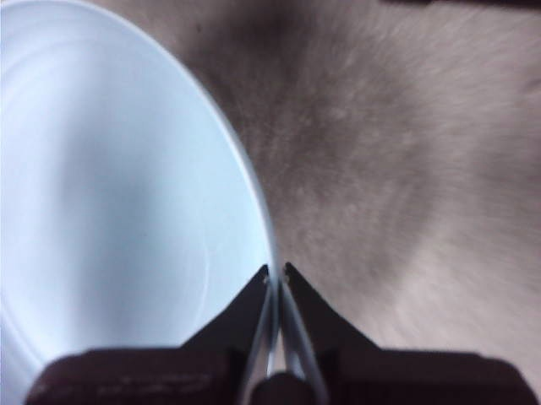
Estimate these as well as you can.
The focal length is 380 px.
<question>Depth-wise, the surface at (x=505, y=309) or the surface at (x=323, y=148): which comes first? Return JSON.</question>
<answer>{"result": "surface at (x=505, y=309)"}</answer>
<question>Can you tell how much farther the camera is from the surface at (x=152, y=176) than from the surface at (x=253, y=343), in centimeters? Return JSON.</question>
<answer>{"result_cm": 9.4}</answer>
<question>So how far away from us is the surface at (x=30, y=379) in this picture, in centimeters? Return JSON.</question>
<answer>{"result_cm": 20.5}</answer>
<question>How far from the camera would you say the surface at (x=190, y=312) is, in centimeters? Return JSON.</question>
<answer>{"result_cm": 17.3}</answer>
